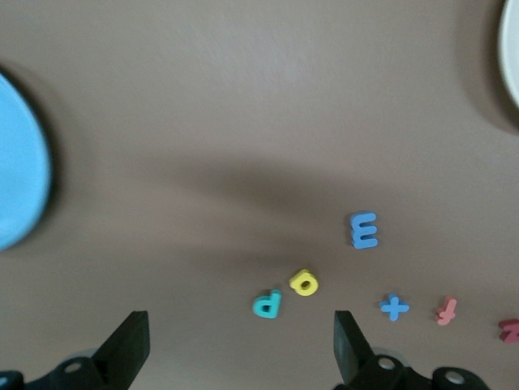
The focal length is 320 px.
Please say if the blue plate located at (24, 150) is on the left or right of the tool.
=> left
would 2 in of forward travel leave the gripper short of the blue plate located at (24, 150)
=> yep
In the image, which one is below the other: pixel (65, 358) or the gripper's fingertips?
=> pixel (65, 358)
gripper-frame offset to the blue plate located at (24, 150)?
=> 8.3 in to the left, then 3.8 in up, then 5.3 in forward
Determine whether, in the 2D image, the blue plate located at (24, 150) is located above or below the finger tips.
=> above
